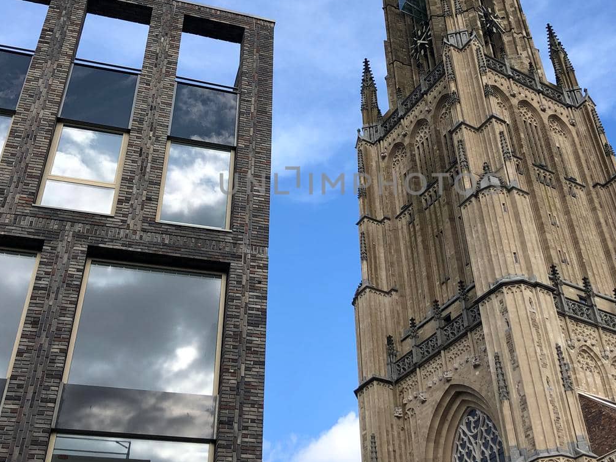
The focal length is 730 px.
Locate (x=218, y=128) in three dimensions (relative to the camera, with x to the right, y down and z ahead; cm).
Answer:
(-172, -198, 1408)

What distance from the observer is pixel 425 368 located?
31.2 metres

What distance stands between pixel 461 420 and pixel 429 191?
12218mm

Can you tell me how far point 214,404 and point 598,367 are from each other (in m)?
20.7

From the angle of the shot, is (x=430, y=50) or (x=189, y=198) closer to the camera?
(x=189, y=198)

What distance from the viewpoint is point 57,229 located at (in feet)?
39.1

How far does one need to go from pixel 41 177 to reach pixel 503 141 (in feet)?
76.0

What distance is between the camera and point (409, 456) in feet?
99.7

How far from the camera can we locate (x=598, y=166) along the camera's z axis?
37.3 metres

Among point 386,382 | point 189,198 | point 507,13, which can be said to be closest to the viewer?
point 189,198

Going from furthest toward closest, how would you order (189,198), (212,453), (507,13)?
1. (507,13)
2. (189,198)
3. (212,453)

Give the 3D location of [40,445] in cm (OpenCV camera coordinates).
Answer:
(-350, 281, 1007)

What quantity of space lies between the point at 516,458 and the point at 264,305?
48.0 ft

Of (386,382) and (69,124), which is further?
(386,382)

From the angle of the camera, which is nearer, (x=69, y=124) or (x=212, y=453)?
(x=212, y=453)

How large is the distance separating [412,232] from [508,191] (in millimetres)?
7954

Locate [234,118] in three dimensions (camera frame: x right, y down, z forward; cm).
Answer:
(-143, -223, 1434)

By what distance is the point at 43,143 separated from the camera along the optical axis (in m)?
12.8

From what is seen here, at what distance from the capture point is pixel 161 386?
11.1 m

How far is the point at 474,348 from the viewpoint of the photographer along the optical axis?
28.4 metres

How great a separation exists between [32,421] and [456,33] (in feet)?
107

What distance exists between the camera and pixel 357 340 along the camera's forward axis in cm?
3543

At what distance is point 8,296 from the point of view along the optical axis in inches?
444
